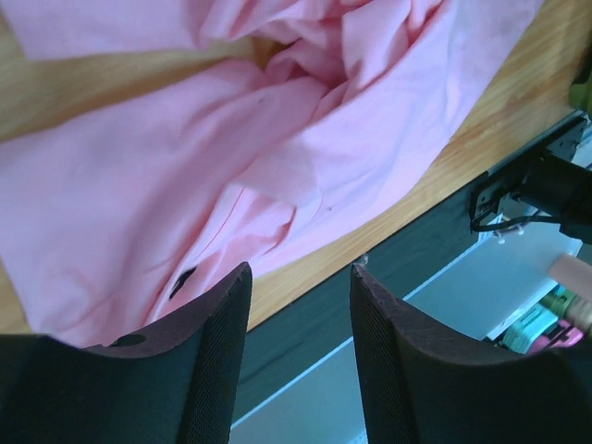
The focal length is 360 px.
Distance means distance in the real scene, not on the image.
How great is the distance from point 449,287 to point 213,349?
0.486 metres

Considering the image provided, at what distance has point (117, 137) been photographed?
166mm

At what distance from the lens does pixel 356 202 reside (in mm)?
232

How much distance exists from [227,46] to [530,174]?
0.385 meters

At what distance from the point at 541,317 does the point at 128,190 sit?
3779 mm

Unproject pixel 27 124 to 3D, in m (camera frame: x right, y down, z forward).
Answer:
(-0.120, -0.044, 0.156)

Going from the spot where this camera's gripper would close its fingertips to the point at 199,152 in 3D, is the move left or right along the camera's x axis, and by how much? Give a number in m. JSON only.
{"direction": "left", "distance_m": 0.048}

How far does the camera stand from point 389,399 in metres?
0.082

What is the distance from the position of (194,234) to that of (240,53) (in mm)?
99

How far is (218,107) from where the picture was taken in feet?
0.545

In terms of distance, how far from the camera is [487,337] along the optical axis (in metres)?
0.781

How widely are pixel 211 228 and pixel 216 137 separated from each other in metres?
0.051

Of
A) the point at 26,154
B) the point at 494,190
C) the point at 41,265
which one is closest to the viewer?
the point at 26,154

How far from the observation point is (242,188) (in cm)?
18.2

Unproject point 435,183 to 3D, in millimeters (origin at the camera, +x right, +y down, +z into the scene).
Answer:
(132, -41, 358)

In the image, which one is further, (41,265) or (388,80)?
(41,265)

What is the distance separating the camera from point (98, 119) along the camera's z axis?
0.523ft

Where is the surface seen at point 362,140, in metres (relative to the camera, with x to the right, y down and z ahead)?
(0.030, -0.043, 0.182)

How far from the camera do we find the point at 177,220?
0.628ft

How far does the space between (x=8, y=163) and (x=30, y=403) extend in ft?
0.560

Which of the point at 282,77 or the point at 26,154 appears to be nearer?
the point at 26,154

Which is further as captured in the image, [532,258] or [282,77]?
[532,258]

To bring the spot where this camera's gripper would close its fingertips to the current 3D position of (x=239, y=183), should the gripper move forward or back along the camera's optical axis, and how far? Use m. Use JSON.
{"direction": "forward", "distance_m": 0.021}

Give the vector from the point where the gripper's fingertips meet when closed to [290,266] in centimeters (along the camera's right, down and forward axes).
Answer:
(-0.9, 1.5, 15.7)

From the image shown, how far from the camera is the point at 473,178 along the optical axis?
394 millimetres

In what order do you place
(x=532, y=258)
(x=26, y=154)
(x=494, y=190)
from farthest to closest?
(x=532, y=258) → (x=494, y=190) → (x=26, y=154)

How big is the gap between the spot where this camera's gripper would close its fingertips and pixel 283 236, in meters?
0.077
